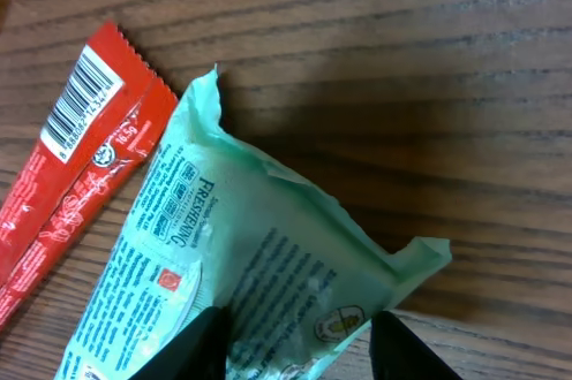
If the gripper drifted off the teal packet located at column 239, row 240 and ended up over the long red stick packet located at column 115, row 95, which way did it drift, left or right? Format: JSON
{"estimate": "left"}
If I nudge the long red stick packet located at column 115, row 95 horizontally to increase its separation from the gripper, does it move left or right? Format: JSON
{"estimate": "left"}
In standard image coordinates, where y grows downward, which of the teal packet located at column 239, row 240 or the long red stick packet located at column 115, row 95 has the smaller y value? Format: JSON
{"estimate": "the long red stick packet"}
